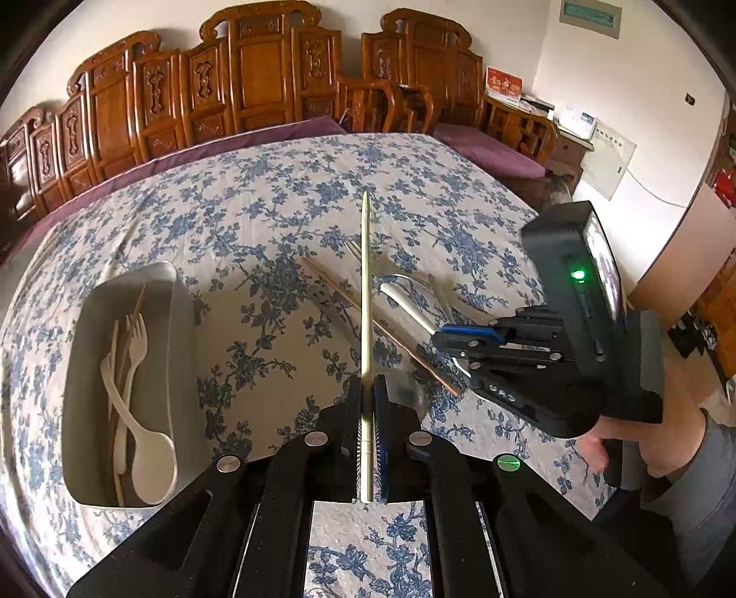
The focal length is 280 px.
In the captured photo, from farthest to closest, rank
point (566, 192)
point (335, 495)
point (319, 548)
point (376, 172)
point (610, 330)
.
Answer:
point (566, 192) → point (376, 172) → point (319, 548) → point (610, 330) → point (335, 495)

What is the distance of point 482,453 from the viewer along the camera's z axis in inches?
7.35

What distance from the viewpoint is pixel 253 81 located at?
803mm

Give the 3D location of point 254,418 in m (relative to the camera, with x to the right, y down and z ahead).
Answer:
(-0.085, 0.079, 0.191)

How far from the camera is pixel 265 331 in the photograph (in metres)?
0.239

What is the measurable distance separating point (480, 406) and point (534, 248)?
0.153 metres

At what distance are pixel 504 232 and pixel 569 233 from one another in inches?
12.86

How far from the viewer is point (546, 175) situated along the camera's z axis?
1008 millimetres

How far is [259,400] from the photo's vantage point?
0.200 meters

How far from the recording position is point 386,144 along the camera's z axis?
0.557 meters

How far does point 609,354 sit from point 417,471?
9.9cm

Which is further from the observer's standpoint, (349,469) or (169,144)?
(169,144)

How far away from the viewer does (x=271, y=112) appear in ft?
3.032

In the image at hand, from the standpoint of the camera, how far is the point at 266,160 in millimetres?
467

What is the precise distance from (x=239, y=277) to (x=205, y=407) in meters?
0.142

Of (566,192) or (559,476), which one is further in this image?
(566,192)

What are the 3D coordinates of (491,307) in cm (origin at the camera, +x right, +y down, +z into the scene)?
(13.1, -0.7, 28.0)
